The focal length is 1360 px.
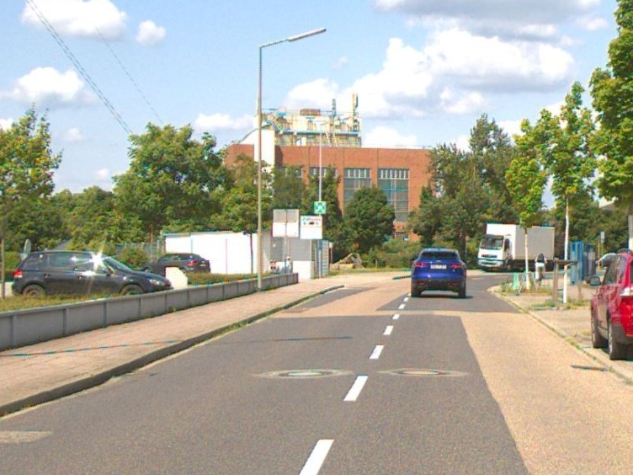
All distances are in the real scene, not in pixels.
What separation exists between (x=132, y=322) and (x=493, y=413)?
16974 mm

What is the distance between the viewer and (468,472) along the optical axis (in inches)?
385

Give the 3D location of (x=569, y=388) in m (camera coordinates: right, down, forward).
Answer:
(3.15, 1.80, 16.76)

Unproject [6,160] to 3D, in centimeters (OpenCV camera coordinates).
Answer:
(-589, -140, 2688)

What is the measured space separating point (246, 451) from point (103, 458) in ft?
3.63

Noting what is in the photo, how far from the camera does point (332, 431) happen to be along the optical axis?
12.0m

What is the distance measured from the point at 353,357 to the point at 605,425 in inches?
362

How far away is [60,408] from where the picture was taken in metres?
15.0

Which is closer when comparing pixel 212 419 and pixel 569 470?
pixel 569 470

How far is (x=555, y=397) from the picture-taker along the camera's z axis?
15.5 meters

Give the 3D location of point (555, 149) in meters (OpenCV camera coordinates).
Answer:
(6.92, -2.43, 38.83)

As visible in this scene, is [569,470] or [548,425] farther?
[548,425]

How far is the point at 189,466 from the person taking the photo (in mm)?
10262

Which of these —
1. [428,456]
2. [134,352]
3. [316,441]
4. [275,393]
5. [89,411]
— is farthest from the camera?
[134,352]

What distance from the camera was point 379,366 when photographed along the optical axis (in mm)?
19397

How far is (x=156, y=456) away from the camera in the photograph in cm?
1075

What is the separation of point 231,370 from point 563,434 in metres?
8.28

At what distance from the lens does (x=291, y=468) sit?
1000 cm

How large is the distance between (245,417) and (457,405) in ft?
7.82

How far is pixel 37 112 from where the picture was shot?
2691cm

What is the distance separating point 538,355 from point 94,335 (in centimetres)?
847

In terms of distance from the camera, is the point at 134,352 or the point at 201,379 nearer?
the point at 201,379

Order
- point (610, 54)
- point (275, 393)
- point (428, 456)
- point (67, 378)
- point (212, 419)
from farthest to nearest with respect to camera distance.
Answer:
1. point (610, 54)
2. point (67, 378)
3. point (275, 393)
4. point (212, 419)
5. point (428, 456)
